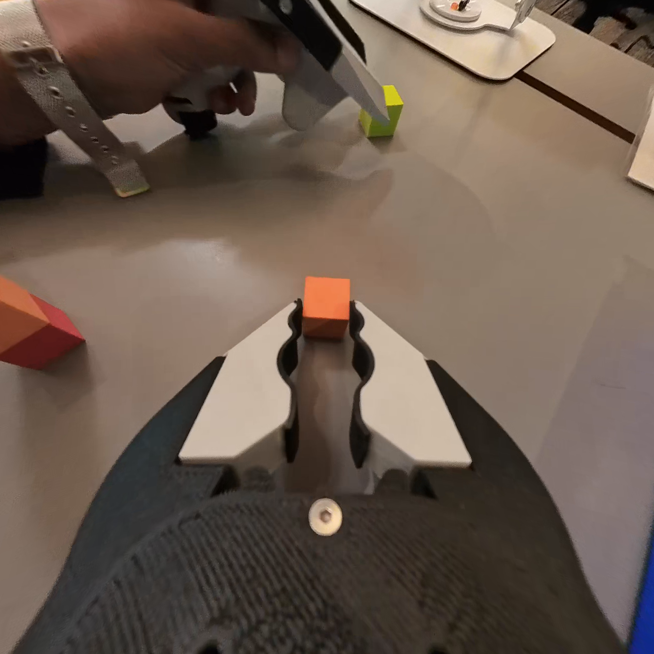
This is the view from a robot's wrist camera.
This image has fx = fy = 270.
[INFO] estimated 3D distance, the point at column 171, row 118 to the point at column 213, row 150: 5 centimeters
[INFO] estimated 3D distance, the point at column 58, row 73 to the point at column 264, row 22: 11 centimeters
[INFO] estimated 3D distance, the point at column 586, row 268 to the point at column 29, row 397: 37 centimeters
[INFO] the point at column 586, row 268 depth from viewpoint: 21 centimeters
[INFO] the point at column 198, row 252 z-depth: 18 centimeters
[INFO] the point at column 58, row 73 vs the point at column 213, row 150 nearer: the point at column 58, row 73
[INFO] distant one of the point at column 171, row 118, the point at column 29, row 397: the point at column 171, row 118
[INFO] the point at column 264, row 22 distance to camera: 15 centimeters
